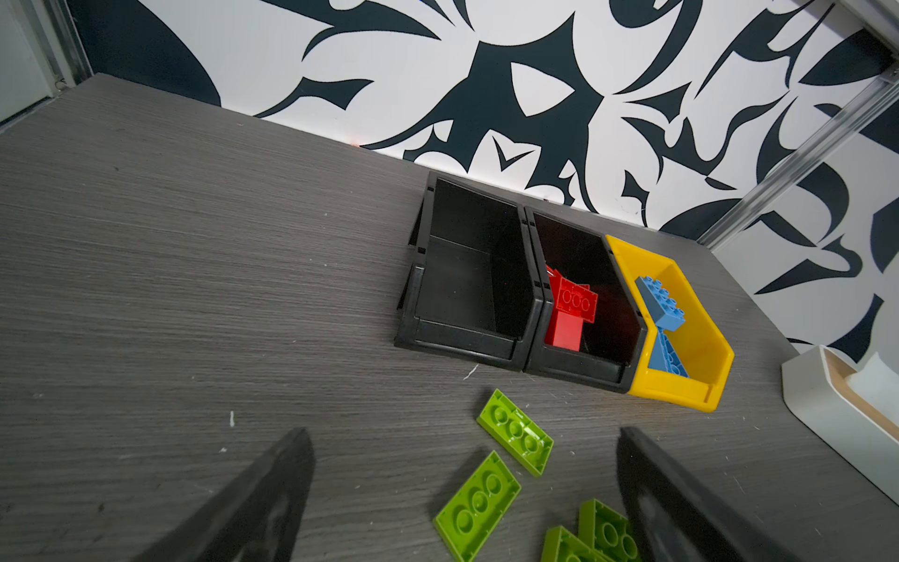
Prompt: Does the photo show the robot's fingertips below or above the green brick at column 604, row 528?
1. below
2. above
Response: 2. above

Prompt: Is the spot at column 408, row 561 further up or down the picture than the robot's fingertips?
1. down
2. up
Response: 1. down

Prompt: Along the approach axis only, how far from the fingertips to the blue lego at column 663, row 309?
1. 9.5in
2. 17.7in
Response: 1. 9.5in

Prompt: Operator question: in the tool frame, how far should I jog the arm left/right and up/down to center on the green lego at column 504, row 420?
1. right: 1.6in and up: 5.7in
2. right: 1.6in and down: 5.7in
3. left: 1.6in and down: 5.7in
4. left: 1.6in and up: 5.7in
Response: 2. right: 1.6in and down: 5.7in

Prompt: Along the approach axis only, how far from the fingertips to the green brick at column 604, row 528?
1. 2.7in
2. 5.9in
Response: 1. 2.7in

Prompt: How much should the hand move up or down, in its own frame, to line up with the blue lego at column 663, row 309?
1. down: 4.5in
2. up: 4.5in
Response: 1. down: 4.5in

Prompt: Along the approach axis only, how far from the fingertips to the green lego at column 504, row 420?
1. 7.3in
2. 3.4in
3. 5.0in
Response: 3. 5.0in

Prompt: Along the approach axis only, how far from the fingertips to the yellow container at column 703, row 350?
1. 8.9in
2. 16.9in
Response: 1. 8.9in

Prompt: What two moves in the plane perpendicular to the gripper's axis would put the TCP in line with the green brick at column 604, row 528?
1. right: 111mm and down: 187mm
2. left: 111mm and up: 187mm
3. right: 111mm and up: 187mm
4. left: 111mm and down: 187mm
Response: 1. right: 111mm and down: 187mm

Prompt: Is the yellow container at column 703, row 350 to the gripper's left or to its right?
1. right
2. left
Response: 1. right

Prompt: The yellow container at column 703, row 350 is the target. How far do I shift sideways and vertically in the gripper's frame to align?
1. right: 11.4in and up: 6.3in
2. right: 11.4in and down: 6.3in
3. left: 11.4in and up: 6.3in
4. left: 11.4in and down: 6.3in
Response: 2. right: 11.4in and down: 6.3in

